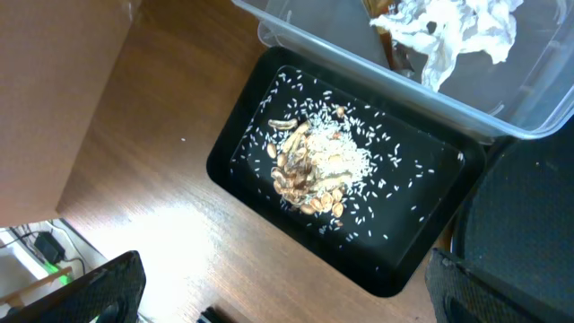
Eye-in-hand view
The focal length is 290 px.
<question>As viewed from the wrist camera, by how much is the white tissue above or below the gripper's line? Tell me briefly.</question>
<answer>About 7.1 centimetres up.</answer>
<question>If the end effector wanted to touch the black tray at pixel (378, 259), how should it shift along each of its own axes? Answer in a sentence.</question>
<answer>Go 10.6 centimetres right, 18.0 centimetres down and 18.5 centimetres forward.</answer>
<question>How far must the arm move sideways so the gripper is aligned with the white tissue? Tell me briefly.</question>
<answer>18.1 centimetres right, roughly.</answer>
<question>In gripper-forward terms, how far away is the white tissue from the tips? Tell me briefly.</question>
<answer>23.8 centimetres forward.</answer>
